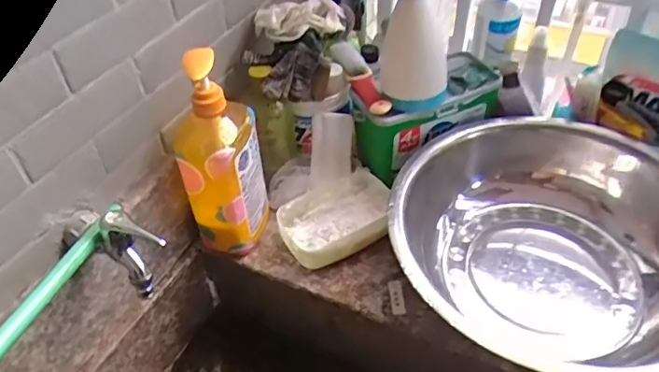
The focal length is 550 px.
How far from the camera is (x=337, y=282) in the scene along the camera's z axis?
0.656 metres

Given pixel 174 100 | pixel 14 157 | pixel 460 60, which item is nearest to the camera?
pixel 14 157

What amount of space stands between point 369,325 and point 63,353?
0.330m

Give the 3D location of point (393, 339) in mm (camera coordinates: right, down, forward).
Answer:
(74, 178, 635)

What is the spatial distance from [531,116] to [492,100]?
5.7 centimetres

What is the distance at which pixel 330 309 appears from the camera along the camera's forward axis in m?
0.658

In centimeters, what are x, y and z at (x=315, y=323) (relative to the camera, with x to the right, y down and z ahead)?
(-1.8, 17.5, 69.6)

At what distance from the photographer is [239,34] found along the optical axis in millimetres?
685

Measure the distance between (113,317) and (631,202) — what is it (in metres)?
0.606

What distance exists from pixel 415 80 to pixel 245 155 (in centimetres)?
28.9

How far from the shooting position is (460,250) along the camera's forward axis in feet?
2.236

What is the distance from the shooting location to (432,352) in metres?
0.616

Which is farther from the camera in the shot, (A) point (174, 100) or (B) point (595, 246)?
(B) point (595, 246)

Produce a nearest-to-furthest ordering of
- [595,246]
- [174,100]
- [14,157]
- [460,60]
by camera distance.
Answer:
[14,157], [174,100], [595,246], [460,60]

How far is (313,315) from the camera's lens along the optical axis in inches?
26.99

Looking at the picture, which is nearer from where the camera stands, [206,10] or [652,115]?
[206,10]

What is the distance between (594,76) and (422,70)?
22.8 centimetres

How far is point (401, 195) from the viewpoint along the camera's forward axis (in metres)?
0.621

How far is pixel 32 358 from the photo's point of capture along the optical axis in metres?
0.528

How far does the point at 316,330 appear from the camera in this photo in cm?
70.6

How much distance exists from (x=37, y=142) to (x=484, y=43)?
576mm

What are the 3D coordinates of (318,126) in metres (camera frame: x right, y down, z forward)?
(-0.014, -0.080, 0.735)

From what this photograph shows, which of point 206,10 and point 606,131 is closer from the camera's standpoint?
point 206,10
